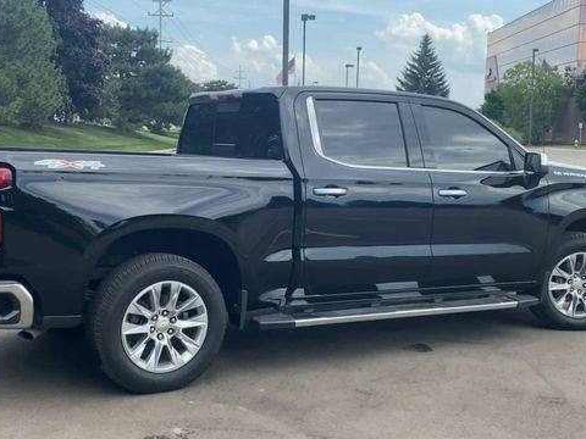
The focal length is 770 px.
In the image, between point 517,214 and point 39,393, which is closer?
point 39,393

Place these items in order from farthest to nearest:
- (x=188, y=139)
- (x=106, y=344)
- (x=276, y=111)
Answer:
(x=188, y=139) > (x=276, y=111) > (x=106, y=344)

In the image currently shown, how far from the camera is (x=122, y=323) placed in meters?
4.58

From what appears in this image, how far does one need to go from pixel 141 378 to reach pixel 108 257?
0.78 meters

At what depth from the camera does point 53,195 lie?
4.38 metres

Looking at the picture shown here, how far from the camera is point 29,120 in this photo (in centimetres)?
3528

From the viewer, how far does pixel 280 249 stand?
5.09 metres

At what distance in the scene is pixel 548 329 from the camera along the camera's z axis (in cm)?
648

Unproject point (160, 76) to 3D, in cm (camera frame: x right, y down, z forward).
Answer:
(-985, -1067, 5742)

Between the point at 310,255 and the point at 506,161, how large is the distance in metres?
1.89

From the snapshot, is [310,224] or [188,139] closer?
[310,224]

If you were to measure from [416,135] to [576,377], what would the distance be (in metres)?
2.01

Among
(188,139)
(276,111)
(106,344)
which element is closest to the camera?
(106,344)

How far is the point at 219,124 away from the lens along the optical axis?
19.9 feet

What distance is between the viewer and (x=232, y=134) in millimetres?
5895

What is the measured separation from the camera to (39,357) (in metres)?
5.46

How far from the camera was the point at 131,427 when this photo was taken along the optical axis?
167 inches

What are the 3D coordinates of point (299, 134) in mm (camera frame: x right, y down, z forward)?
(46, -579, 5283)

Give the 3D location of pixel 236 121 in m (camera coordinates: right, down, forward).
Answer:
(-0.43, -0.74, 5.85)

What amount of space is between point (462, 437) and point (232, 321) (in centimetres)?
174

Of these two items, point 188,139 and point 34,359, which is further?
point 188,139

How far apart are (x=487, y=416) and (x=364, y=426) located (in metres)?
0.75

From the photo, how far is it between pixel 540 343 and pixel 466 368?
3.26ft
